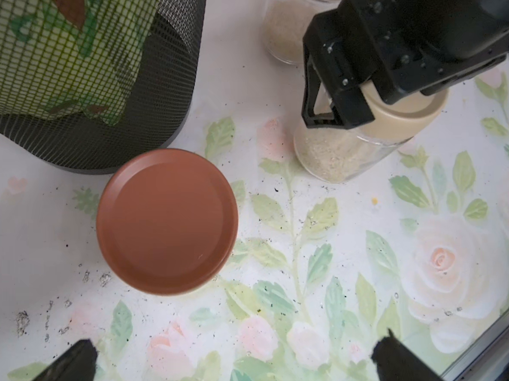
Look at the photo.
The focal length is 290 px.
[request] my fingertips and the reddish-brown-lidded jar, less than 12 centimetres apart?
[reply] Yep
